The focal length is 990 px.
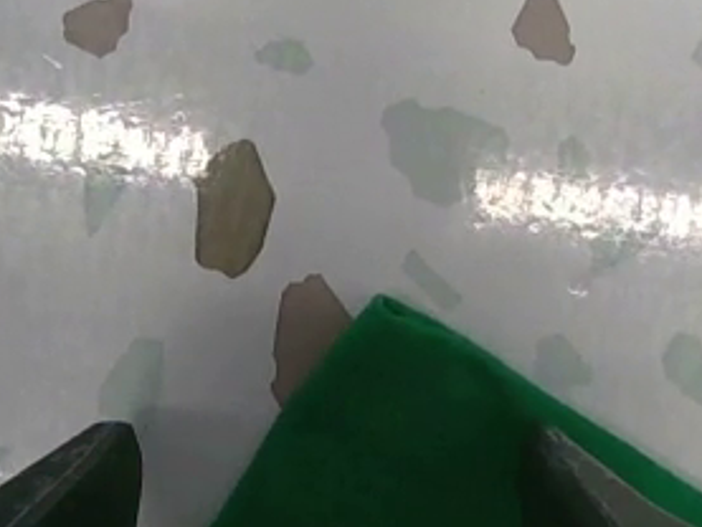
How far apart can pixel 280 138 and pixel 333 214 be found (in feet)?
0.046

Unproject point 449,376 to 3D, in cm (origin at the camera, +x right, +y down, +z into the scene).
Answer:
(1.5, 1.7, 15.1)

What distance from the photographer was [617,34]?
14.7 centimetres

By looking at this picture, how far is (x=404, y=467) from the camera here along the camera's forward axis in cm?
15.4

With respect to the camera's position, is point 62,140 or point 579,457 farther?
point 62,140

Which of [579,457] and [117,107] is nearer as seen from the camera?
[579,457]

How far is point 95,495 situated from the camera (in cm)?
12.4

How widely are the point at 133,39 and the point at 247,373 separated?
5.4 centimetres

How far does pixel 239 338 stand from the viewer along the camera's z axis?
0.154m

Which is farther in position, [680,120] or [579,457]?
[680,120]

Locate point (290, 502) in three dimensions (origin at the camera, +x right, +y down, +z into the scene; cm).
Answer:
(-1.0, 3.8, 15.5)

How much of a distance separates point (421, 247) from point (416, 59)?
0.028 metres

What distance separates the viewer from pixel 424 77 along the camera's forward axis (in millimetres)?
149

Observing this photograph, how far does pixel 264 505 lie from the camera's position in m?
0.156

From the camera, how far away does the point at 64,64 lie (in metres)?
0.150

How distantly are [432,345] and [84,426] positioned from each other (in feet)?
0.184

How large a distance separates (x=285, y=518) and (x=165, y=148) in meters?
0.060

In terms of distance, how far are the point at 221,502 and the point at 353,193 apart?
0.053 meters

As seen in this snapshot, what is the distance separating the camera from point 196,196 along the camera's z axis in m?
0.152

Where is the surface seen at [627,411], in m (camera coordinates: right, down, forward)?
(0.043, 0.023, 0.153)

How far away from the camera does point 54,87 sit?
151mm
